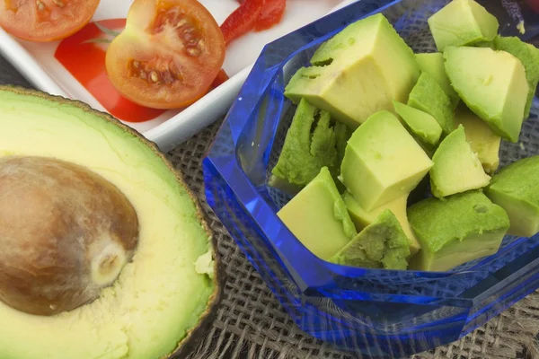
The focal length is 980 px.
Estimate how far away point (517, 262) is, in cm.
22.9
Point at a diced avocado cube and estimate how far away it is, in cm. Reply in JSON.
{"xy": [357, 73], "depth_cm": 22.7}
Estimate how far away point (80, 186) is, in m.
0.21
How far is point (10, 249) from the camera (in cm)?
20.1
